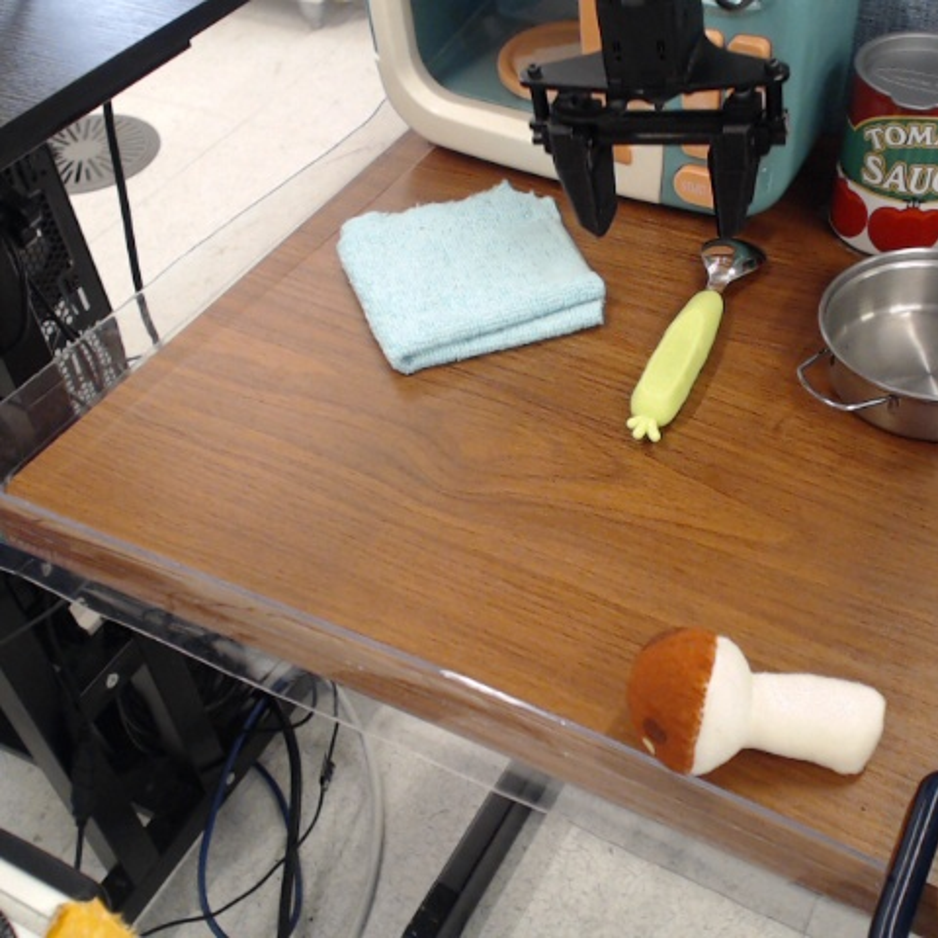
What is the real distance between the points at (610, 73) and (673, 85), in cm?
2.4
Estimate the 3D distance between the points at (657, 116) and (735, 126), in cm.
3.6
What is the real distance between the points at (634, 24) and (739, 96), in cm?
5.1
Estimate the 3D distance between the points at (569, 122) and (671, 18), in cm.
6.1
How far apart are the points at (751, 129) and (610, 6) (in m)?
0.068
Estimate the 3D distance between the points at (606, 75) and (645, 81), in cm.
1.5
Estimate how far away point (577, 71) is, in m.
0.459
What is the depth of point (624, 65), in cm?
43.7
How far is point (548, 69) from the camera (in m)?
0.463
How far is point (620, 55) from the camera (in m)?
0.435
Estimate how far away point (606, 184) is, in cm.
49.7
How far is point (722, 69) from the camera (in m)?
0.445
